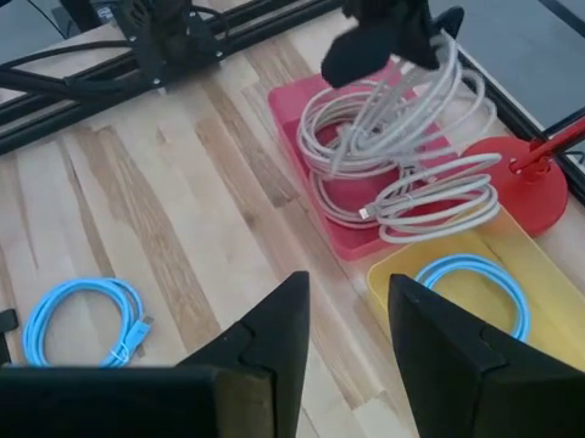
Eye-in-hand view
Let me know the depth of the spot at pixel (x=380, y=242). No need to be exact. Spell it out.
nineteen inches
Not the pixel distance, the real one: how far is the spot at pixel (x=380, y=242) from the spot at pixel (x=346, y=145)? No need to be exact. Spell it out.
five inches
What's the distance between the spot at pixel (x=502, y=192) and the spot at pixel (x=496, y=288)? No need to be exact. Spell it out.
five inches
